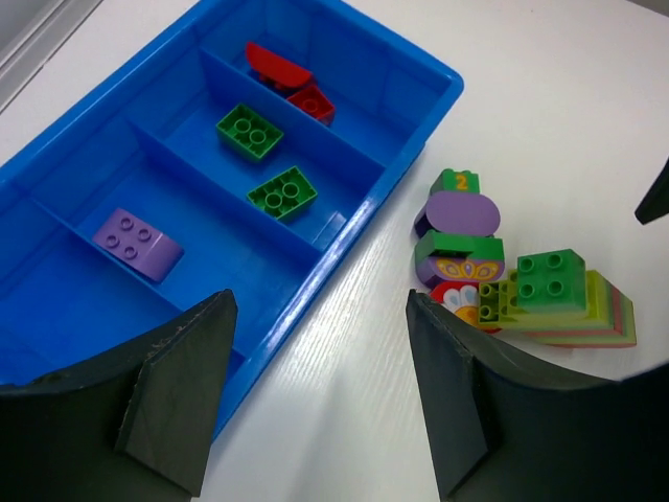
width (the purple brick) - 3 centimetres
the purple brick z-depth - 30 centimetres
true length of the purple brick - 6 centimetres
